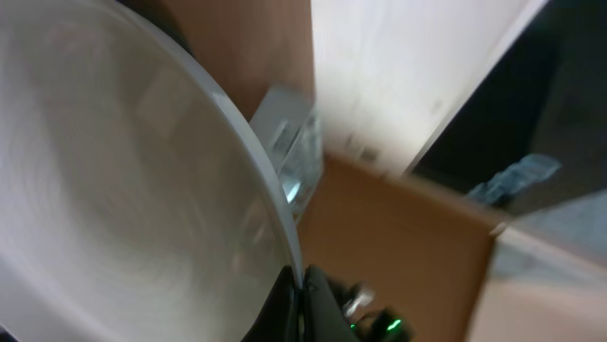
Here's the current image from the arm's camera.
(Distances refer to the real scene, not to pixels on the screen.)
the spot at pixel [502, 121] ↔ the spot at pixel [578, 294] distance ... 74.2 cm
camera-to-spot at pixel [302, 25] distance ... 62.7 cm
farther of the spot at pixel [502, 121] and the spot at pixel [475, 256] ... the spot at pixel [475, 256]
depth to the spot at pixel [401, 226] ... 115.3 cm
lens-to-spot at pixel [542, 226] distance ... 106.0 cm
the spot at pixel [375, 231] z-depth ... 116.2 cm
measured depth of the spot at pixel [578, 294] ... 100.1 cm
